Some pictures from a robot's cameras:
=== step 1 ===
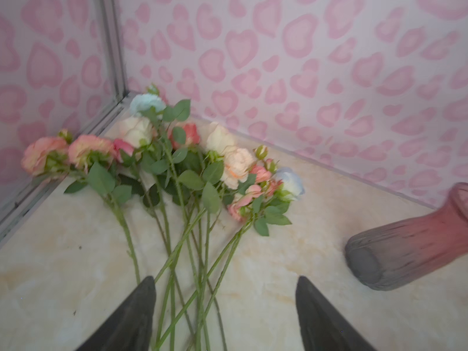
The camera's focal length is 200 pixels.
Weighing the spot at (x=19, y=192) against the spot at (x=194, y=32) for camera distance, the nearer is the spot at (x=19, y=192).
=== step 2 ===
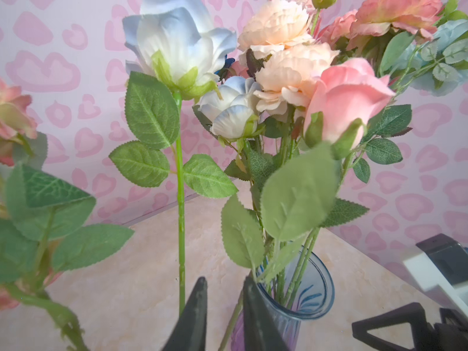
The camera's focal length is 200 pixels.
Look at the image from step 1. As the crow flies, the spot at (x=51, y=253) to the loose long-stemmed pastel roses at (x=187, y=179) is 228 mm.
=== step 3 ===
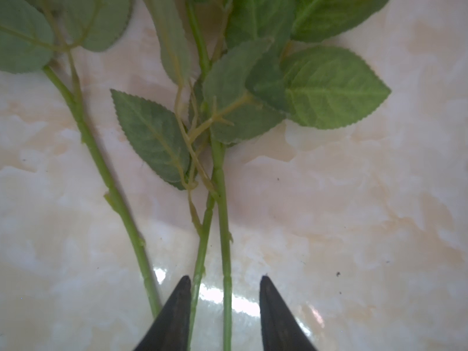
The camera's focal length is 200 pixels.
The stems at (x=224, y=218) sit 115 mm from the camera.
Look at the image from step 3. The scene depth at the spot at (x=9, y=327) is 122 mm.
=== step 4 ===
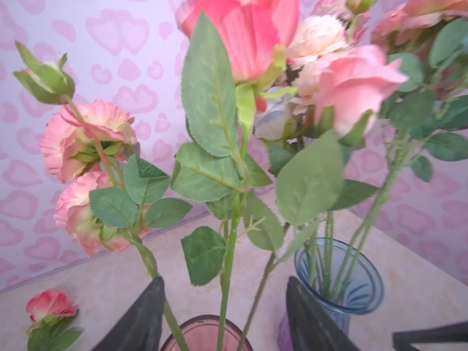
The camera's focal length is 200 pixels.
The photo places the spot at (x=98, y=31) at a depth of 392 mm.
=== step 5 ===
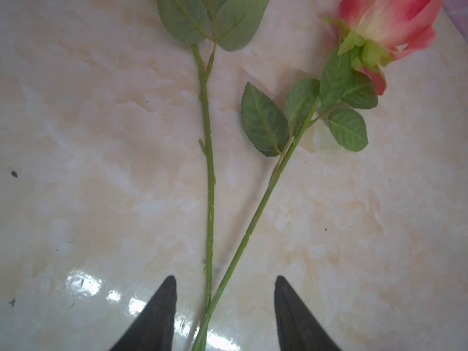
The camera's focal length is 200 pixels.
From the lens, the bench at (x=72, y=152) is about 136 mm away.
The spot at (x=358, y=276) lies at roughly 222 mm from the camera.
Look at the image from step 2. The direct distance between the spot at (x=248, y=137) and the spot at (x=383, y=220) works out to 583 mm.
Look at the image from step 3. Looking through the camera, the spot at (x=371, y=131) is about 117 mm away.
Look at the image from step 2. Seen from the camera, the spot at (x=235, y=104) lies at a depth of 193 mm.
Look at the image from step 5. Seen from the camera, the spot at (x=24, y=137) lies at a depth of 127 mm.
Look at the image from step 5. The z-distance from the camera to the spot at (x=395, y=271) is 238 mm.
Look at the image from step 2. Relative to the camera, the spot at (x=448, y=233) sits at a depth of 504 mm.
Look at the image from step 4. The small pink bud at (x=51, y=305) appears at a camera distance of 382 mm.
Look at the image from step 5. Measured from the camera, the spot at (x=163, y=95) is 153 mm away.
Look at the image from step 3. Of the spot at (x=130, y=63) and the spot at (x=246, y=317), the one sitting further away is the spot at (x=246, y=317).
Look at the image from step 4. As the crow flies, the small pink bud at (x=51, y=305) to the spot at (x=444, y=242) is 942 mm.
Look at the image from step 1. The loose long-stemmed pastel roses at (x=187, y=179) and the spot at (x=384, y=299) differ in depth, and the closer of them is the loose long-stemmed pastel roses at (x=187, y=179).
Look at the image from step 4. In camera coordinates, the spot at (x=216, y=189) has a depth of 121 mm.
